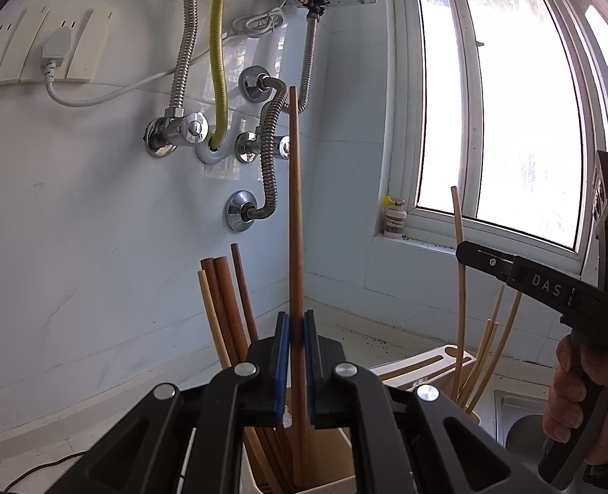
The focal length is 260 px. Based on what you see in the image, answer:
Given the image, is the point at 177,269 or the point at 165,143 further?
the point at 177,269

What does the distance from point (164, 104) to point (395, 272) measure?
20.91 inches

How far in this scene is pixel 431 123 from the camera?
0.520 m

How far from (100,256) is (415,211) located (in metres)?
0.580

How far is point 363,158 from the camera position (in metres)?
0.546

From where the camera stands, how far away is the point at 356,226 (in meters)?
0.589

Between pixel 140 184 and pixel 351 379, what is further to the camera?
pixel 140 184

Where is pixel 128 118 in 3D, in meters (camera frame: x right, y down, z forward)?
(-0.191, -0.144, 0.211)

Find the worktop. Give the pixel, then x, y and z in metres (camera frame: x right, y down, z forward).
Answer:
(370,346), at (0.138, 0.205, 0.495)

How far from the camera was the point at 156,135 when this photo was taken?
0.794 feet

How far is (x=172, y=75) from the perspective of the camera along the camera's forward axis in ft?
0.780

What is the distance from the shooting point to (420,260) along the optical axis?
1.672ft

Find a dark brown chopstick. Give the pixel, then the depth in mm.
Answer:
(295, 228), 136 mm

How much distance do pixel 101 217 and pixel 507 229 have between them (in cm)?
69.7

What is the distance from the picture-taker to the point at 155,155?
0.838ft

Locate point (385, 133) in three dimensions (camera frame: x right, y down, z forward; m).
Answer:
(0.174, -0.245, 0.501)

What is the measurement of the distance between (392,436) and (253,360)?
0.055m

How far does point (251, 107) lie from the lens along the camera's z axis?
35.6 cm

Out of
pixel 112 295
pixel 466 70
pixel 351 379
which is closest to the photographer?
pixel 351 379
